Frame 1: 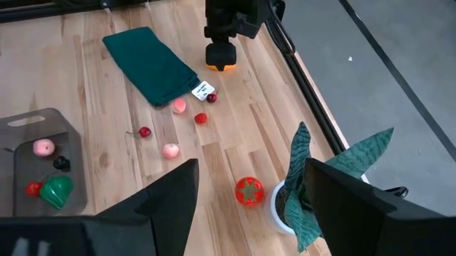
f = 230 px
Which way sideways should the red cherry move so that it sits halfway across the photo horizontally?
right

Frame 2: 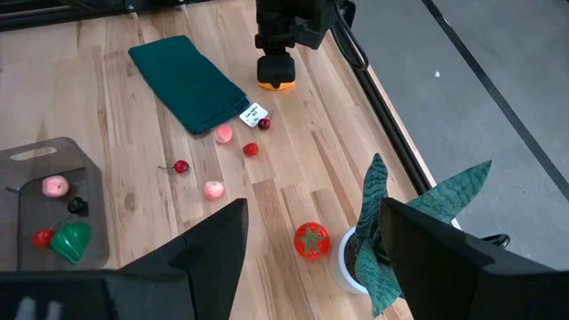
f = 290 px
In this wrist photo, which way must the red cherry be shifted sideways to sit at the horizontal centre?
right

